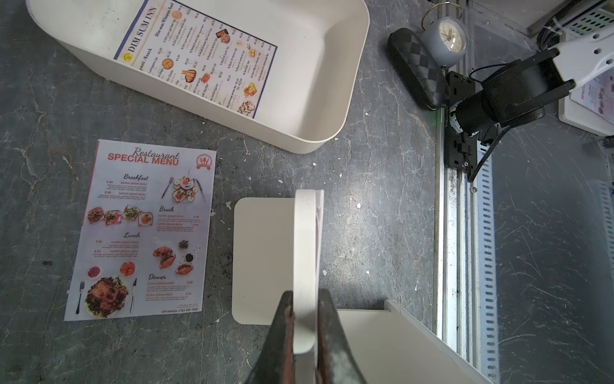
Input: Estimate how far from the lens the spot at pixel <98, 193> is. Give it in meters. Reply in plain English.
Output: The spot at pixel <98, 193> lies at roughly 0.265 m from the camera.
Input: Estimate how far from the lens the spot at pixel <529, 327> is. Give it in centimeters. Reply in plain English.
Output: The camera sees the spot at pixel <529, 327> at a depth of 39.9 cm.
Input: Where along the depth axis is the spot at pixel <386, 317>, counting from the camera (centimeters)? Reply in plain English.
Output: The distance from the camera to the spot at pixel <386, 317> is 31.2 cm.
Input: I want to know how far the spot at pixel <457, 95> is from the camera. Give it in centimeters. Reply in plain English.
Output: Looking through the camera, the spot at pixel <457, 95> is about 44.5 cm away.
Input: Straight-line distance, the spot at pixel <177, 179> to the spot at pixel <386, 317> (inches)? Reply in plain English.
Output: Straight-line distance, the spot at pixel <177, 179> to the spot at pixel <386, 317>: 13.7 in.
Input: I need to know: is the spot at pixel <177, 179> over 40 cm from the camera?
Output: No.
